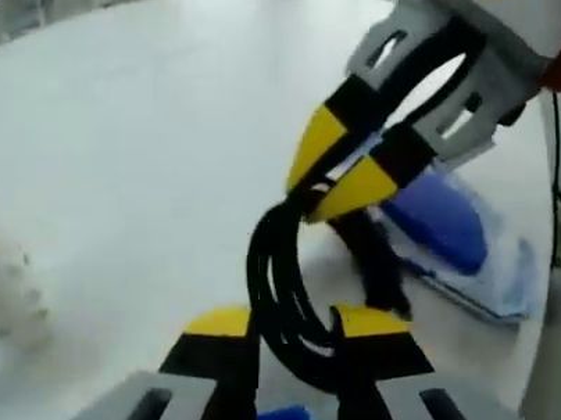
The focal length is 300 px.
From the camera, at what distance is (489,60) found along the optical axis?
0.095 meters

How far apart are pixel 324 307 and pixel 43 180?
0.249 metres

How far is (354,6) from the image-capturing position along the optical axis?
0.968 metres

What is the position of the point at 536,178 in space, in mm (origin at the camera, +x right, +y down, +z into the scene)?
(358, -34, 295)

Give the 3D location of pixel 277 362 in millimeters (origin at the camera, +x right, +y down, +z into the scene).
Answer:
(-3, 82, 143)

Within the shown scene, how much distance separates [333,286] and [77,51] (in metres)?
0.576

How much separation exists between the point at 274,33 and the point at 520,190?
0.505 metres

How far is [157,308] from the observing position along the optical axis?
0.153 m

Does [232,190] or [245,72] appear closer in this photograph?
[232,190]

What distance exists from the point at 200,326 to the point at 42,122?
327 mm

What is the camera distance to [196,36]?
0.454 meters

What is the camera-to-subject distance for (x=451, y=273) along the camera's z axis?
0.595 feet

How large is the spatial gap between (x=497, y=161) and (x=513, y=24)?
11.96 inches

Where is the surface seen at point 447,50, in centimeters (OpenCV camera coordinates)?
(8.2, -7.7, 11.2)

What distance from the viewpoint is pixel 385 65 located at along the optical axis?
12.0 centimetres

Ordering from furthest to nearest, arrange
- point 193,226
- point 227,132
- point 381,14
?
point 381,14, point 227,132, point 193,226

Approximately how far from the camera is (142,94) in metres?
0.299

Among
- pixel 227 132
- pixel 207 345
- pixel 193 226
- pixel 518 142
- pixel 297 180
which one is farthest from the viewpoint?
pixel 518 142

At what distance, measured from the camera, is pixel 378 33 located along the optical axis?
0.400 ft

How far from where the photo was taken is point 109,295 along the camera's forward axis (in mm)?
151

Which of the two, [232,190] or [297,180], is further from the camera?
[232,190]

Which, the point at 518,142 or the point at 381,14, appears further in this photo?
the point at 381,14

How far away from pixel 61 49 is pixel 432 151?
666mm
